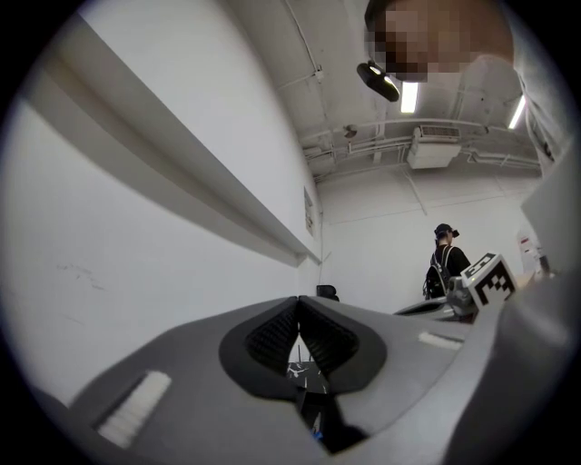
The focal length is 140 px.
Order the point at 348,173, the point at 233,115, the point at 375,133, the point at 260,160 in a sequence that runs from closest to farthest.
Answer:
the point at 233,115 → the point at 260,160 → the point at 375,133 → the point at 348,173

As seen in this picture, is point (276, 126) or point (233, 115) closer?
point (233, 115)

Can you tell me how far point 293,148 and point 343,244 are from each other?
1.47 meters

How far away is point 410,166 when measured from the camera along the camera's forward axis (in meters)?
1.80

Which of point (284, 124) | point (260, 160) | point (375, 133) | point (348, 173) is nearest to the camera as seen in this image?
point (260, 160)

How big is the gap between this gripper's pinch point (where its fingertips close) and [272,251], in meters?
0.88

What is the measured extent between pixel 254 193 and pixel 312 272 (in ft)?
4.00

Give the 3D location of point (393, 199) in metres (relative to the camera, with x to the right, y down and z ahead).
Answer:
(1.656, -0.529, 1.914)

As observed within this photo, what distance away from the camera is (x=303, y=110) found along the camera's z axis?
4.526 feet

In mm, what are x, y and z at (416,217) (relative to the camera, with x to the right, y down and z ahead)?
(1925, -219, 1694)

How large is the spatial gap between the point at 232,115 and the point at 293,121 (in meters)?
1.47

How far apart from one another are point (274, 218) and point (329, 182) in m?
2.06

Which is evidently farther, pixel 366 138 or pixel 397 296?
pixel 366 138

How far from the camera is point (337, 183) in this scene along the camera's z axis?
2.37 metres

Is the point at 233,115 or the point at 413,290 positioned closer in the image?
the point at 233,115

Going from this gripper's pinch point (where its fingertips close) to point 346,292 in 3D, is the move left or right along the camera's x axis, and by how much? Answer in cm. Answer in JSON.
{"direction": "right", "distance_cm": 73.5}

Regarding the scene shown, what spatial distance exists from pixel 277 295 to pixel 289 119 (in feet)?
6.10

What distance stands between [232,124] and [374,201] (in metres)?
2.24

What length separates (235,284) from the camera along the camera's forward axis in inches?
23.23

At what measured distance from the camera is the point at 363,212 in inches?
79.83

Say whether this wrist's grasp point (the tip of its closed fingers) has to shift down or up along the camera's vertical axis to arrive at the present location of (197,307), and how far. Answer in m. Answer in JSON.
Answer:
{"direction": "down", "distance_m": 0.214}

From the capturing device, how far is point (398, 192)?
6.271ft

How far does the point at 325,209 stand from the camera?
2.28 metres

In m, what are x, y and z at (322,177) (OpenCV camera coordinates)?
(0.553, -0.983, 2.359)

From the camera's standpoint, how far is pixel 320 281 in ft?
5.90

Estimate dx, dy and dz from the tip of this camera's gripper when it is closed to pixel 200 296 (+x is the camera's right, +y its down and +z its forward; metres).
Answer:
(-0.340, 0.181, 0.303)

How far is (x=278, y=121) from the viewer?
98.6cm
